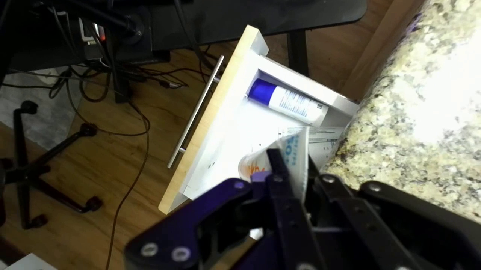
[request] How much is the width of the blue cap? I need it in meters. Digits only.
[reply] 0.034
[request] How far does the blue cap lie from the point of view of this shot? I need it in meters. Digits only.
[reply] 0.424
